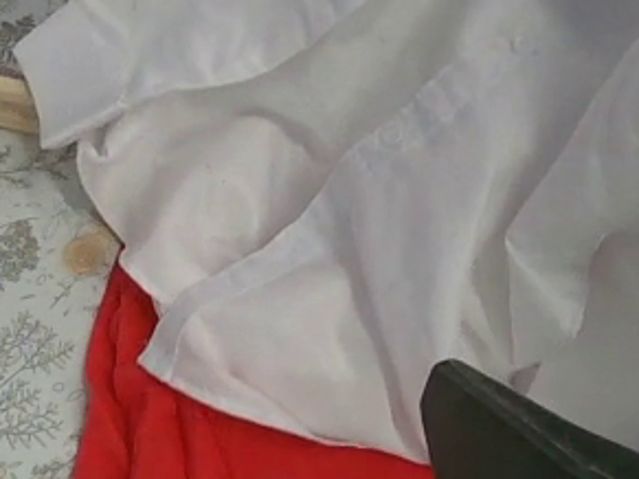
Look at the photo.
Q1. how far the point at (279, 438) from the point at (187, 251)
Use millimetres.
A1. 129

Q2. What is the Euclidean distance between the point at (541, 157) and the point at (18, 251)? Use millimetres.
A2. 326

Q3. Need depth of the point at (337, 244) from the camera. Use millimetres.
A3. 542

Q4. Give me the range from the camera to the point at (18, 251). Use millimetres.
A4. 541

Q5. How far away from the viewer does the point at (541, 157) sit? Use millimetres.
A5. 493

